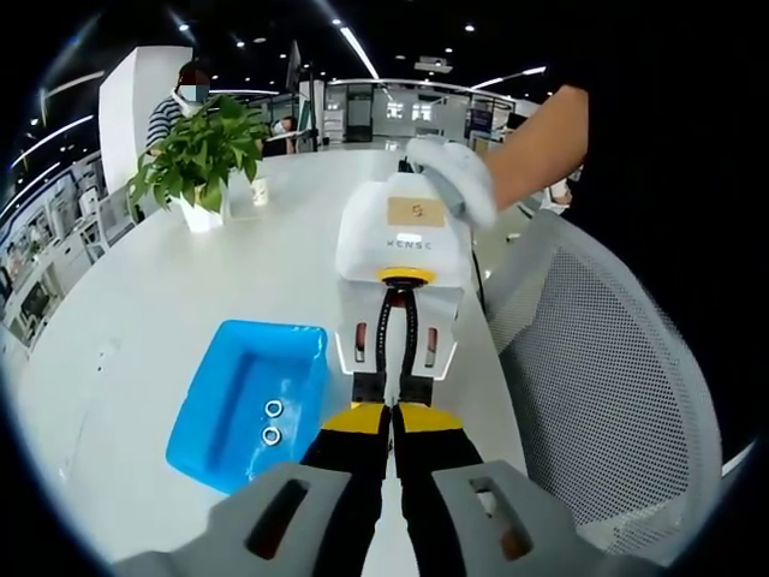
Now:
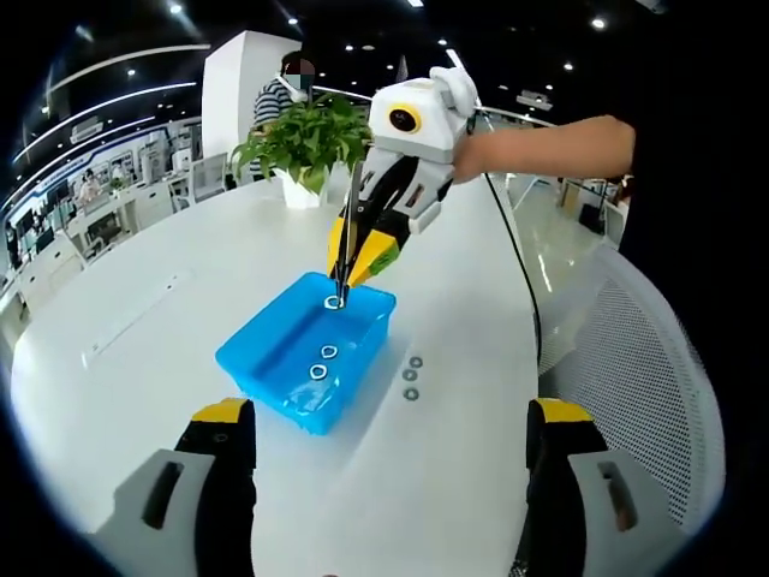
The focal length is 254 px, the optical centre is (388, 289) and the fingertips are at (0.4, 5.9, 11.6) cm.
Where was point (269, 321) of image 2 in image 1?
[200, 396]
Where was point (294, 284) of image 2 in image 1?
[214, 339]
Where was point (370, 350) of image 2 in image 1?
[315, 398]
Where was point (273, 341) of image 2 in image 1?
[214, 417]
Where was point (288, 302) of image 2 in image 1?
[215, 364]
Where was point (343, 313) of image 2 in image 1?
[274, 355]
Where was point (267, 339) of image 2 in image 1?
[207, 417]
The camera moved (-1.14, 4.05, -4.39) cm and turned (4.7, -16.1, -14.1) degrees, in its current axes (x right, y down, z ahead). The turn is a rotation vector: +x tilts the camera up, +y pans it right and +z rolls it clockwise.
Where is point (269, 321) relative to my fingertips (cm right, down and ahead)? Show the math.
Match in image 1: (200, 396)
Lens distortion: too large to triangulate
Depth: about 25.3 cm
Right of the camera: about -12.9 cm
Down from the camera: about 3.5 cm
Offset = (right, down, depth) - fingertips = (-12.9, 3.5, 25.3) - (0.4, 5.9, 11.6) = (-13.3, -2.4, 13.7) cm
Between the fingers? no
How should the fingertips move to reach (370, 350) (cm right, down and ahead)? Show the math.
Match in image 1: (315, 398)
Lens distortion: too large to triangulate
Depth: about 25.1 cm
Right of the camera: about -1.8 cm
Down from the camera: about 6.2 cm
Offset = (right, down, depth) - fingertips = (-1.8, 6.2, 25.1) - (0.4, 5.9, 11.6) = (-2.2, 0.3, 13.5) cm
Between the fingers? no
